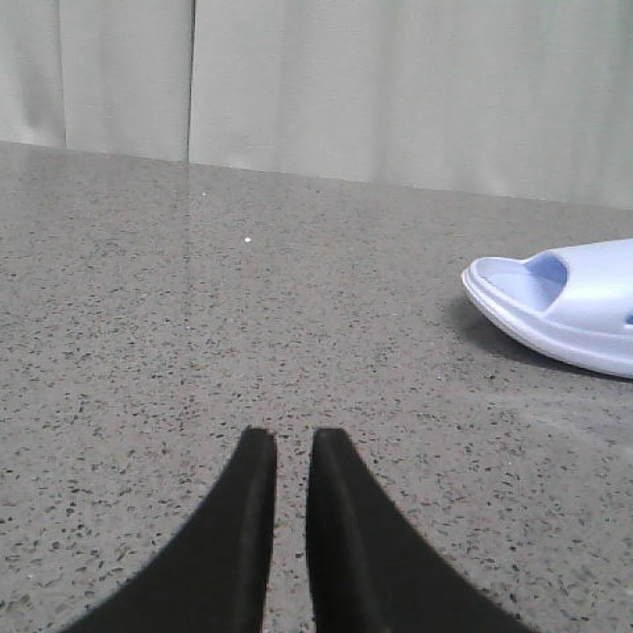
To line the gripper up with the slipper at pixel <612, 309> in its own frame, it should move 15 cm right and 5 cm down.
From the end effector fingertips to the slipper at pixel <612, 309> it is 25 cm.
